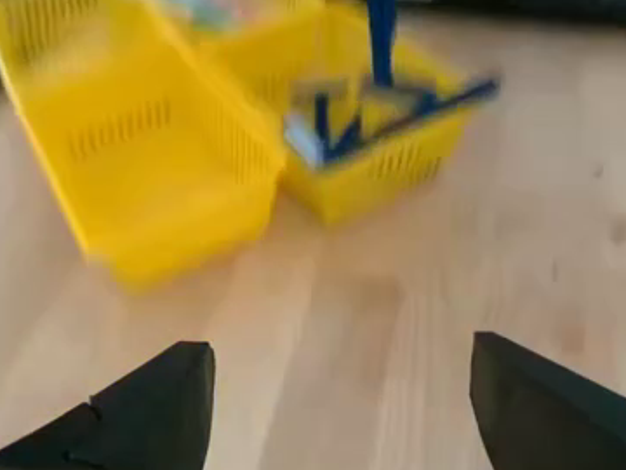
Q: Distance from camera to the spot at pixel (600,122): does it exceed 0.52 metres?
1: Yes
2: No
A: 2
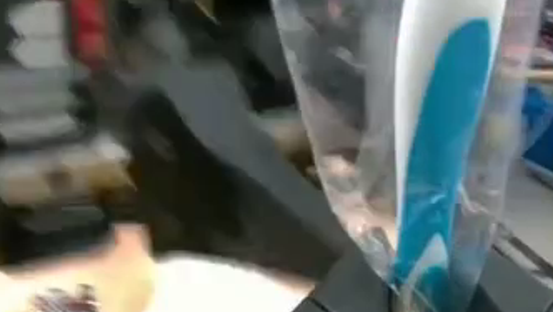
Q: Distance from camera to the spot at pixel (72,304): does it exceed 0.2 metres?
1: No
2: Yes
A: 2
